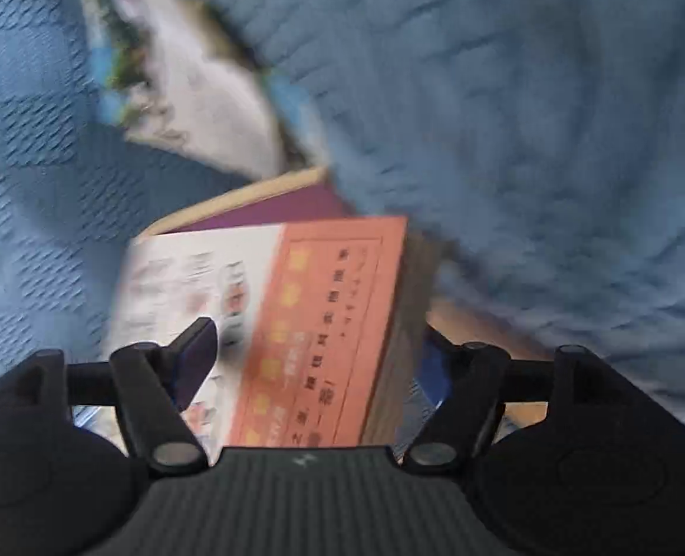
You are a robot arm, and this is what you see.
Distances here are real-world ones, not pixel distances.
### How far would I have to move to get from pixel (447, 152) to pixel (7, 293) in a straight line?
14.4 inches

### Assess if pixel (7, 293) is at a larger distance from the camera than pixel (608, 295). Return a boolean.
True

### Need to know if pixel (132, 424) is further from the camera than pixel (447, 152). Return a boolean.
False

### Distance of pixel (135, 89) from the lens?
10.3 inches

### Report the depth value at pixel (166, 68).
8.7 inches

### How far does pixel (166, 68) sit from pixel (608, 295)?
9.6 inches

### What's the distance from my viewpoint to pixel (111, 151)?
11.5 inches

